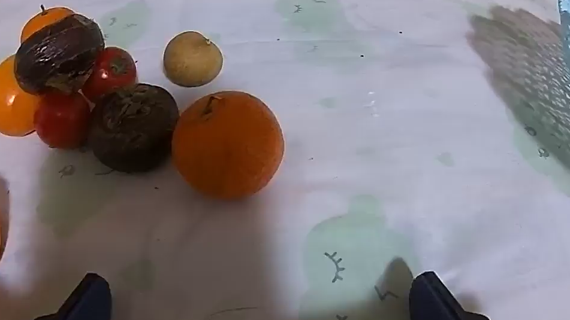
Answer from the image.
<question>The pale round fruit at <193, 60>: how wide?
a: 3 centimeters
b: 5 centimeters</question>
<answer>a</answer>
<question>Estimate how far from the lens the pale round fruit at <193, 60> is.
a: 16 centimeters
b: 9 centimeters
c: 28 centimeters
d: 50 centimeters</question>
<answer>a</answer>
